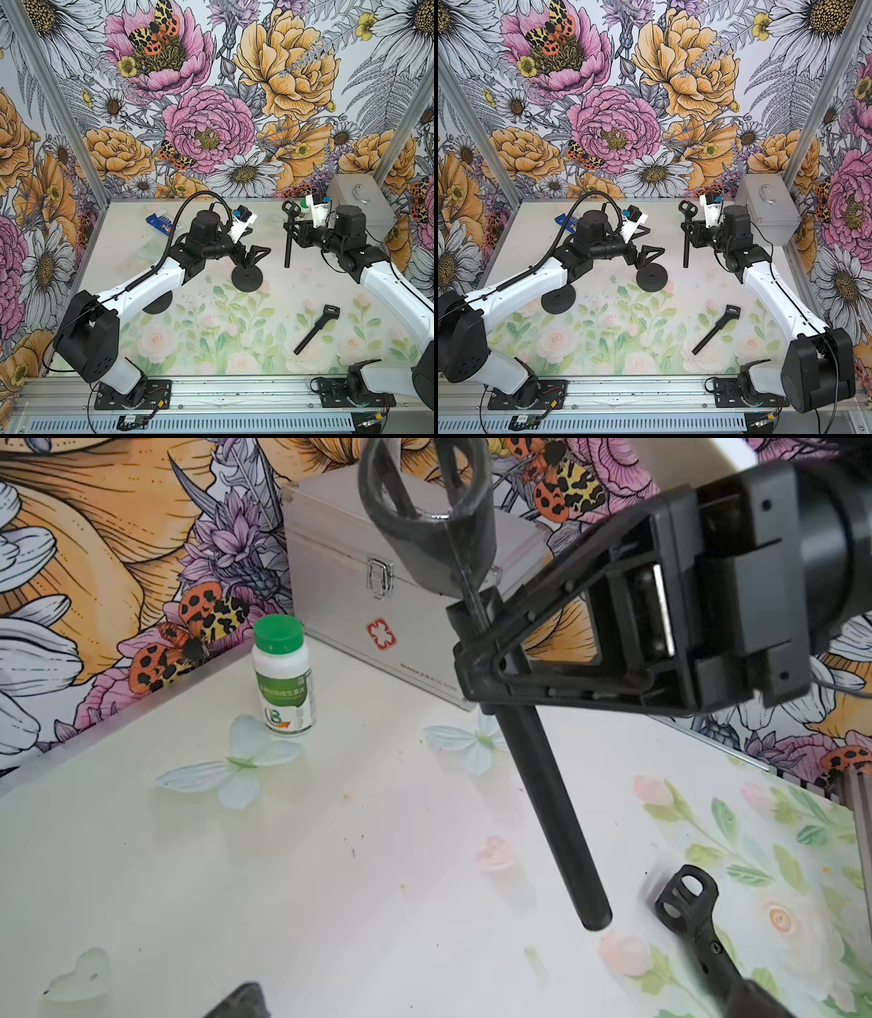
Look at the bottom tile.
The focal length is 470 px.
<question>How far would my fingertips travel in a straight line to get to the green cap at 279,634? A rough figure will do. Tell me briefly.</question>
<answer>398 millimetres, roughly.</answer>
